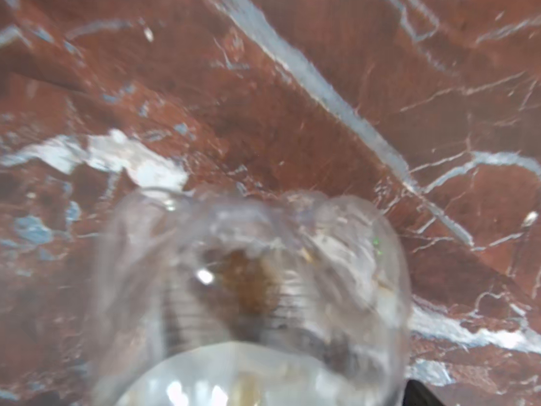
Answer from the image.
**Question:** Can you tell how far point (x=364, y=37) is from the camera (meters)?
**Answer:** 0.102 meters

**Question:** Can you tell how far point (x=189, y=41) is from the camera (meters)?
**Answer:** 0.099 meters

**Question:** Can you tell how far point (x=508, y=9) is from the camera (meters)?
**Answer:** 0.104 meters

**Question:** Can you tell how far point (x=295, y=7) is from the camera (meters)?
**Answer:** 0.100 meters

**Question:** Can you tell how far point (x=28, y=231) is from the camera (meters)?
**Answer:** 0.099 meters

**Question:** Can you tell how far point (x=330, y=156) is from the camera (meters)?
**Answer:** 0.103 meters

